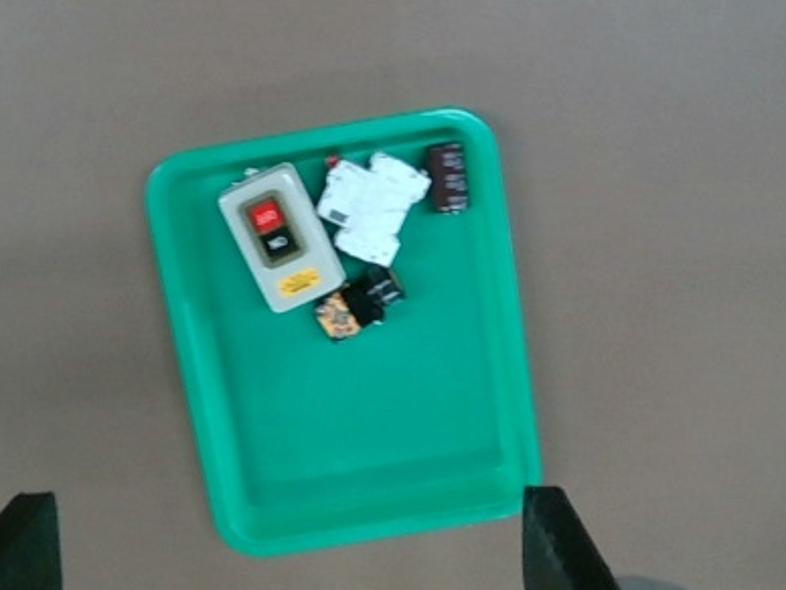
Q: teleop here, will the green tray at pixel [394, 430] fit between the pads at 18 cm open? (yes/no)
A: No.
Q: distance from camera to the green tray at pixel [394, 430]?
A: 64.3 cm.
